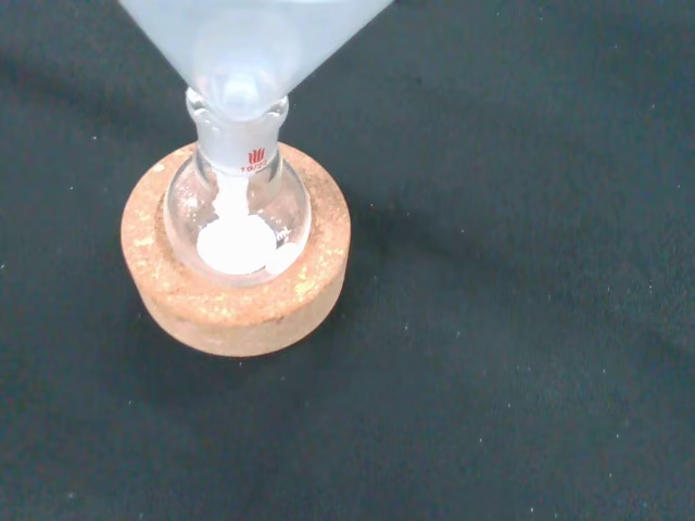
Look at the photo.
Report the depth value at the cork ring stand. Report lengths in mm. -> about 216 millimetres
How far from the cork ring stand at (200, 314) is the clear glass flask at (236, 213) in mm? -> about 35 millimetres
